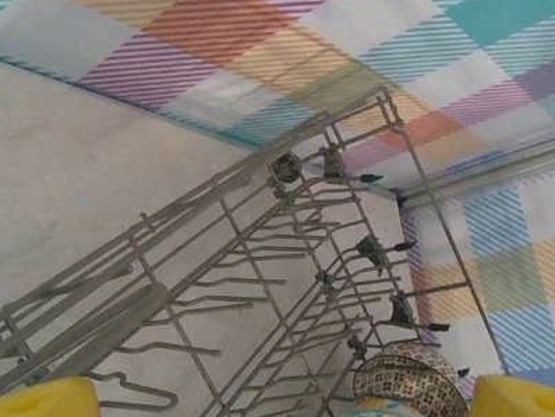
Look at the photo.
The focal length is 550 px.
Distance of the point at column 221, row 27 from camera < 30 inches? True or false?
true
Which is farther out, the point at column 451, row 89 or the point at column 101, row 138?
Looks like the point at column 451, row 89.
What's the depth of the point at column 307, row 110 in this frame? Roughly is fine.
It's about 23 inches away.
